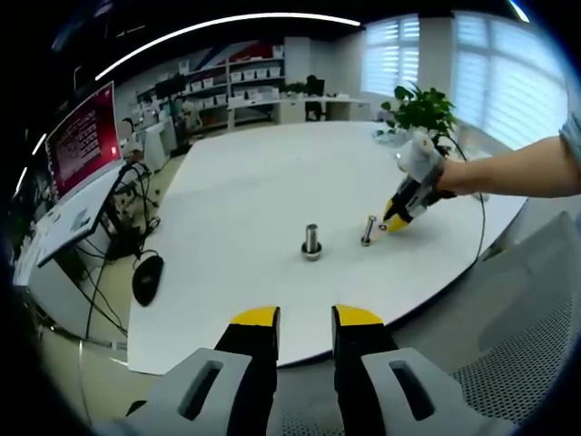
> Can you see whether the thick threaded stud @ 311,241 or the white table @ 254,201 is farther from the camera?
the white table
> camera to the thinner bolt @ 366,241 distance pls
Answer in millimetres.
357 millimetres
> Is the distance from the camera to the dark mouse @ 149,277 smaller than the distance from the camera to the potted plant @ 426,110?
yes
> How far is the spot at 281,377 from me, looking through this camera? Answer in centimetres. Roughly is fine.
19 centimetres
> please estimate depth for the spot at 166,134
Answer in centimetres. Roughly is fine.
300 centimetres
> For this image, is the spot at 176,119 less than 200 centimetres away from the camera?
no
